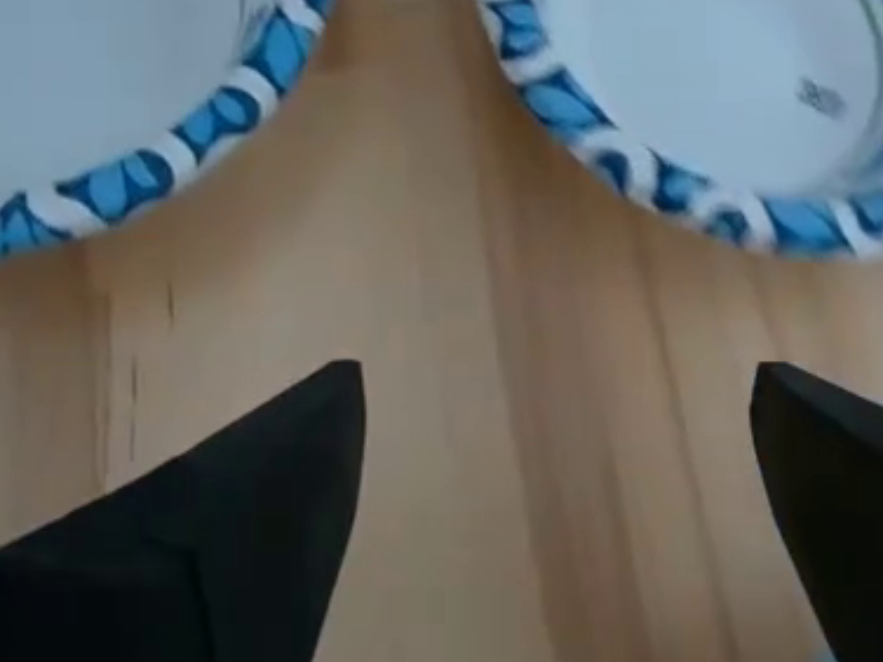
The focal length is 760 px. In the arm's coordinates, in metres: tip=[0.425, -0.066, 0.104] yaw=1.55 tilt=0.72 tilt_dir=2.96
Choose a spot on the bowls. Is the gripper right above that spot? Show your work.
Bowls: pixel (740, 36)
Where the gripper would land: (465, 463)
Gap right in the picture ≈ 0.098 m
Gap up in the picture ≈ 0.151 m
Picture right, in the arm's axes = (cos(yaw), sin(yaw)) = (cos(1.55), sin(1.55)) = (0.021, 1.000)
Picture up, in the arm's axes = (-sin(yaw), cos(yaw)) = (-1.000, 0.021)
Move = gap right · picture right + gap up · picture up = 0.098 · (0.021, 1.000) + 0.151 · (-1.000, 0.021) = (-0.149, 0.101) m
Goal = tip + move = (0.425, -0.066) + (-0.149, 0.101) = (0.276, 0.035) m
Distance to move = √((-0.149)² + 0.101²) = 0.180 m
Lined up (within 0.02 m)? 0.180 ≥ 0.02, so no
